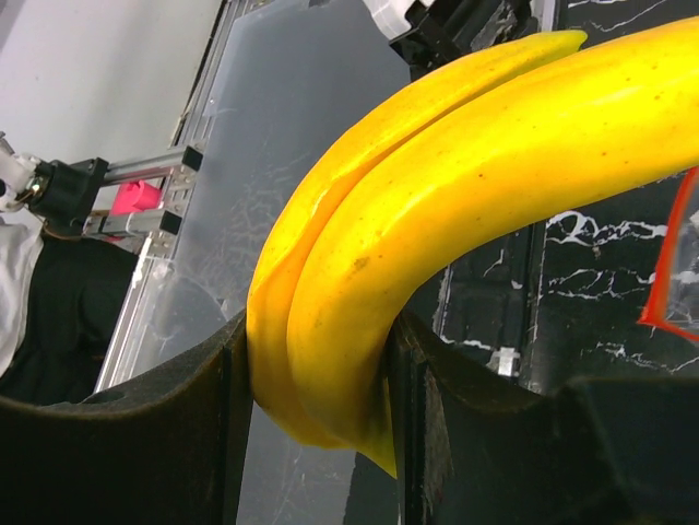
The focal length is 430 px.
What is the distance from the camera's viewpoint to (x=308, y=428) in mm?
126

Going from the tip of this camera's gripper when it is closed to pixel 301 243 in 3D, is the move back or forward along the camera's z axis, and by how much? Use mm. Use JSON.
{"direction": "back", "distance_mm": 43}

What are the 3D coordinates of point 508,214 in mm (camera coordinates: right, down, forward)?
(33, -11, 90)

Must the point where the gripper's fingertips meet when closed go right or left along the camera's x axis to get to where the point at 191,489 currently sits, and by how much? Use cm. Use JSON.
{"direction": "left", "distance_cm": 1.9}

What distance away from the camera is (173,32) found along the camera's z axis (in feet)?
6.54

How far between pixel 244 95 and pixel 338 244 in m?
0.64

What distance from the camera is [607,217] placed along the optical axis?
0.31 m

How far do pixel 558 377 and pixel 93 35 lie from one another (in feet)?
7.08

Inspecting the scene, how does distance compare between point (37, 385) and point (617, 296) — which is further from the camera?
point (37, 385)

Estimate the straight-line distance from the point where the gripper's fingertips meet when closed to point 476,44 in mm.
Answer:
225

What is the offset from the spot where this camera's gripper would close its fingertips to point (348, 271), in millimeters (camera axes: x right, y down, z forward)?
(8, -16, -52)

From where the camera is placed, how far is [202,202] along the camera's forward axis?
0.63 metres

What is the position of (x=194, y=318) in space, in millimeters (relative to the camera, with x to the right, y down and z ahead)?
(-201, 67, 554)

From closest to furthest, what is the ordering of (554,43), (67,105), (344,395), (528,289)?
(554,43) < (344,395) < (528,289) < (67,105)

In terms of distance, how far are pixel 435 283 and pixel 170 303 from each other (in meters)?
0.39

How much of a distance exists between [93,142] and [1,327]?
1.27 m

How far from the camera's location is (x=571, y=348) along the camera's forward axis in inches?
11.80

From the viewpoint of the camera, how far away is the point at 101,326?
82.5cm

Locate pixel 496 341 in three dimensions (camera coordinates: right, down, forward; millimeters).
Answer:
(113, 58, 333)

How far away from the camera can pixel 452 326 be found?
13.99 inches

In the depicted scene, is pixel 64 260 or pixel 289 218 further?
pixel 64 260

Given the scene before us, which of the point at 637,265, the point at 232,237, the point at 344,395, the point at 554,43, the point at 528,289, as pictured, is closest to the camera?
the point at 554,43

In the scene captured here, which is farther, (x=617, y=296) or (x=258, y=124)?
(x=258, y=124)

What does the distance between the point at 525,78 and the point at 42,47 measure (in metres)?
2.13

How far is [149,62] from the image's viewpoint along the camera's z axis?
1.93 m

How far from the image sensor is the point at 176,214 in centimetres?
64.1

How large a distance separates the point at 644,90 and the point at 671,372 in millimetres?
260
